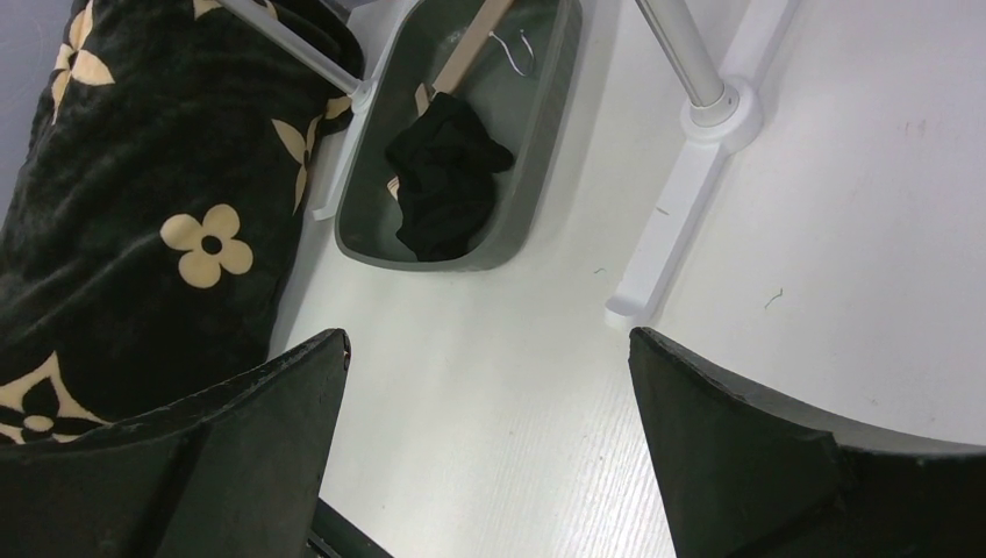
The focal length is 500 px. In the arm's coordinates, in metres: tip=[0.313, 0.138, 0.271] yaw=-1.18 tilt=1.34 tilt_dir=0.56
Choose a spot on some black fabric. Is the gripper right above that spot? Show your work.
Black fabric: pixel (447, 157)
Spot straight below the gripper: (705, 424)
Error right in the image ≈ -0.208 m
Error up in the image ≈ 0.287 m
Image right, in the arm's axes = (cos(yaw), sin(yaw)) = (cos(-1.18), sin(-1.18)) = (0.381, -0.925)
Image up, in the arm's axes = (-sin(yaw), cos(yaw)) = (0.925, 0.381)
Move = error right × image right + error up × image up = -0.208 × (0.381, -0.925) + 0.287 × (0.925, 0.381) = (0.186, 0.302) m
Target = tip + move = (0.313, 0.138) + (0.186, 0.302) = (0.499, 0.440) m
Length of the move = √(0.186² + 0.302²) = 0.355 m
Lined up (within 0.02 m)? 0.355 ≥ 0.02, so no
